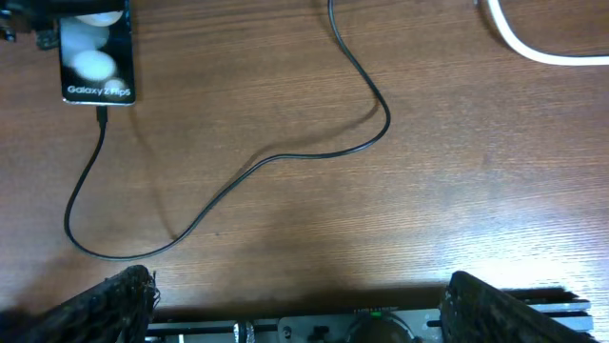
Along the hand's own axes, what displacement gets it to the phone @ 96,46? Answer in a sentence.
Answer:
Go 23.3 cm left, 5.6 cm up and 29.7 cm forward.
